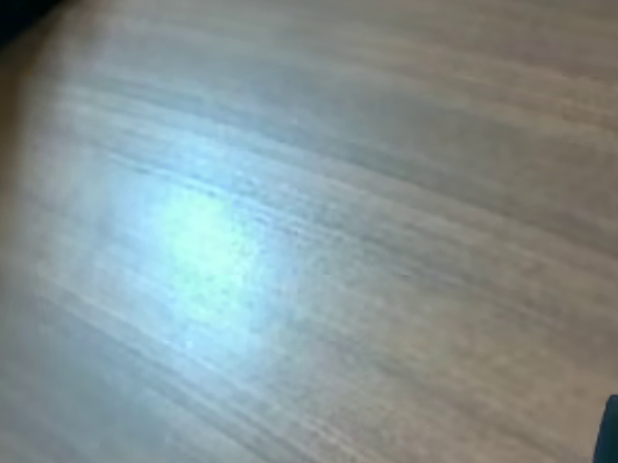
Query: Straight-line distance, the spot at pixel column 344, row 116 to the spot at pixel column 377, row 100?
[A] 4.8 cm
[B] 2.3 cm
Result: B
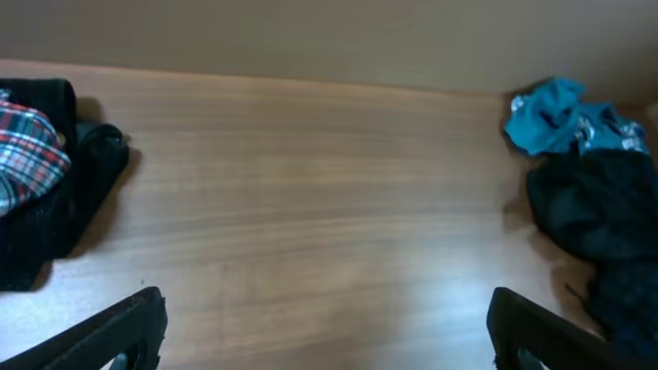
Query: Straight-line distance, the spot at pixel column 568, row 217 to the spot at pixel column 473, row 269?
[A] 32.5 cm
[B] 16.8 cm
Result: B
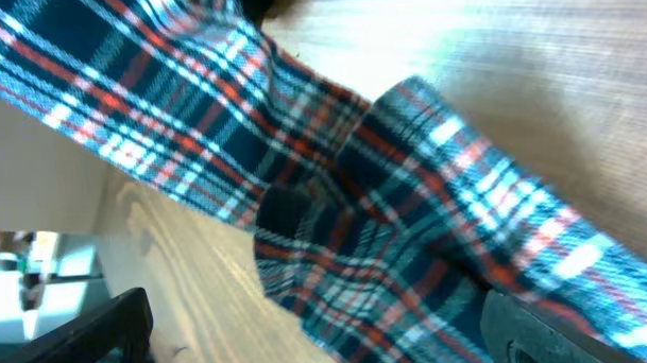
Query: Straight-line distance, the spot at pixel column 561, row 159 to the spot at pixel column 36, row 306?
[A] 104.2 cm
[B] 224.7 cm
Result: B
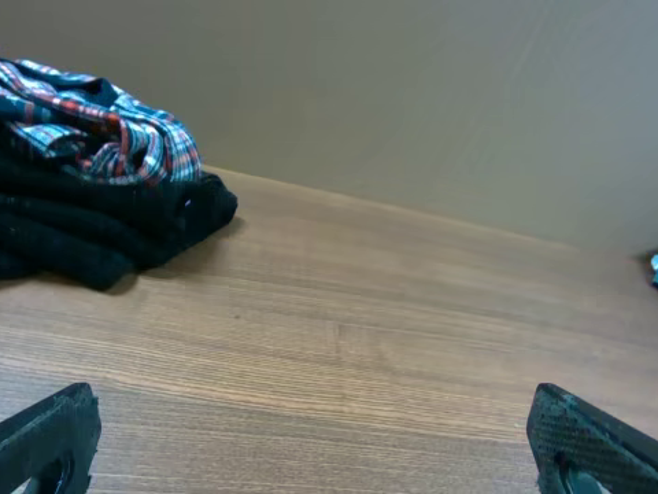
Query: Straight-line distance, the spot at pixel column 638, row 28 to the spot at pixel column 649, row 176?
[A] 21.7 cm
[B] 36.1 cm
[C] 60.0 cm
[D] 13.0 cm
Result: A
